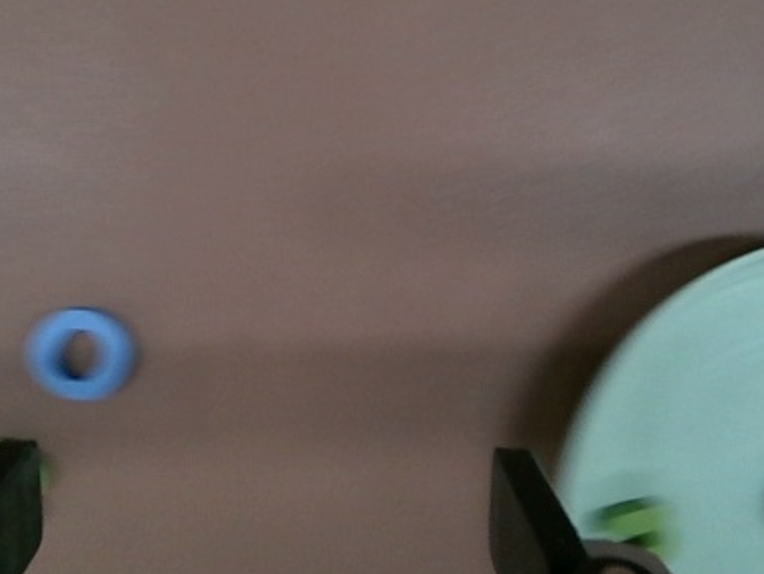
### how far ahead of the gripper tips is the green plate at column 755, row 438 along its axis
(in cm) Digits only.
12

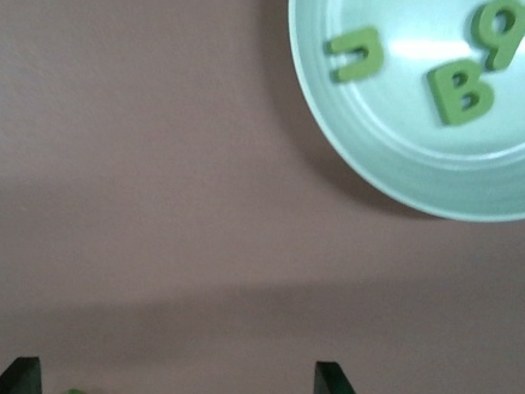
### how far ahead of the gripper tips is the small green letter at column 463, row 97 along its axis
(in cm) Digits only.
8

